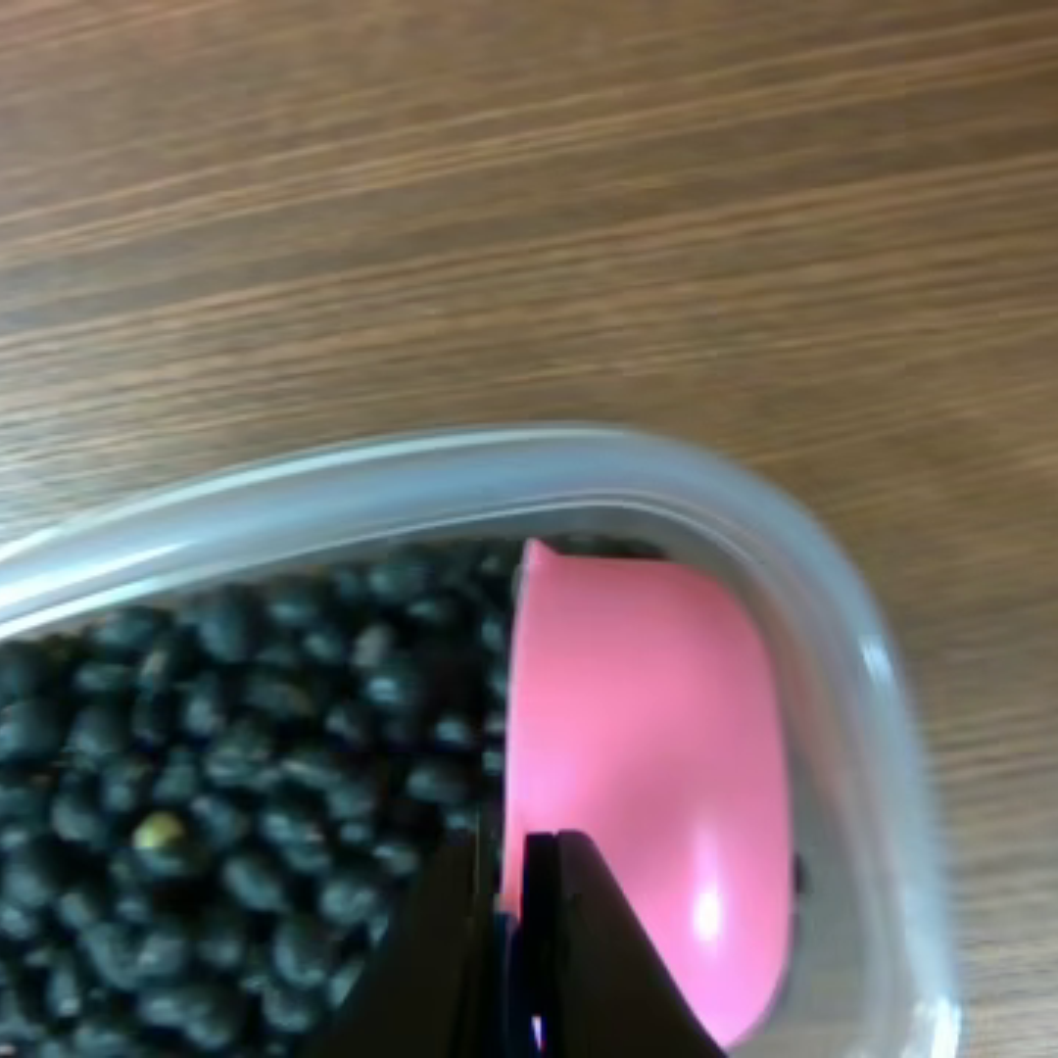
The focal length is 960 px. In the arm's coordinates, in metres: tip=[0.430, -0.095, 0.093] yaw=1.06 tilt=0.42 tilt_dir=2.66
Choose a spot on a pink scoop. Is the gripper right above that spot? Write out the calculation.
Pink scoop: pixel (642, 762)
Spot straight below the gripper: (527, 686)
Offset right in the image ≈ 0.016 m
Offset up in the image ≈ 0.004 m
Image right, in the arm's axes = (cos(yaw), sin(yaw)) = (cos(1.06), sin(1.06)) = (0.489, 0.872)
Image up, in the arm's axes = (-sin(yaw), cos(yaw)) = (-0.872, 0.489)
Move = offset right × image right + offset up × image up = 0.016 × (0.489, 0.872) + 0.004 × (-0.872, 0.489) = (0.004, 0.016) m
Target = tip + move = (0.430, -0.095) + (0.004, 0.016) = (0.434, -0.079) m
Distance to move = √(0.004² + 0.016²) = 0.016 m
Lined up (within 0.02 m)? 0.016 < 0.02, so yes
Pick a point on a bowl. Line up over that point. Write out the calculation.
Bowl: pixel (310, 509)
Spot straight below the gripper: (527, 686)
Offset right in the image ≈ -0.046 m
Offset up in the image ≈ 0.036 m
Image right, in the arm's axes = (cos(yaw), sin(yaw)) = (cos(1.06), sin(1.06)) = (0.489, 0.872)
Image up, in the arm's axes = (-sin(yaw), cos(yaw)) = (-0.872, 0.489)
Move = offset right × image right + offset up × image up = -0.046 × (0.489, 0.872) + 0.036 × (-0.872, 0.489) = (-0.054, -0.023) m
Target = tip + move = (0.430, -0.095) + (-0.054, -0.023) = (0.376, -0.118) m
Distance to move = √((-0.054)² + (-0.023)²) = 0.059 m
Lined up to begin with (within 0.02 m)? 0.059 ≥ 0.02, so no
